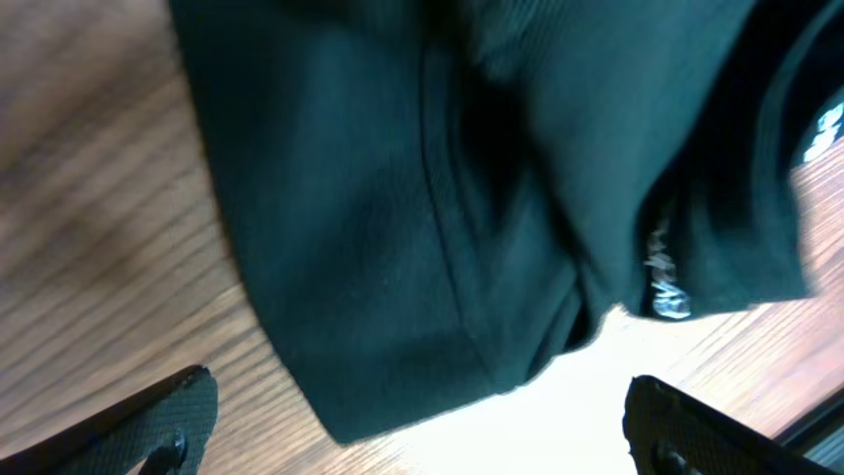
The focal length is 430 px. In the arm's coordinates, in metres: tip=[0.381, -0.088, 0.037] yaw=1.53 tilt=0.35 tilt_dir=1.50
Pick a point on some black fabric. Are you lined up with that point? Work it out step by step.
Black fabric: pixel (462, 144)
Going straight down, the gripper lands at: (375, 295)
Offset right in the picture ≈ 0.028 m
Offset up in the picture ≈ 0.042 m
Picture right, in the arm's axes = (cos(yaw), sin(yaw)) = (cos(1.53), sin(1.53)) = (0.041, 0.999)
Picture up, in the arm's axes = (-sin(yaw), cos(yaw)) = (-0.999, 0.041)
Move = offset right × picture right + offset up × picture up = 0.028 × (0.041, 0.999) + 0.042 × (-0.999, 0.041) = (-0.041, 0.030) m
Target = tip + move = (0.381, -0.088) + (-0.041, 0.030) = (0.340, -0.058) m
Distance to move = √((-0.041)² + 0.030²) = 0.051 m
Lined up (within 0.02 m)? 0.051 ≥ 0.02, so no
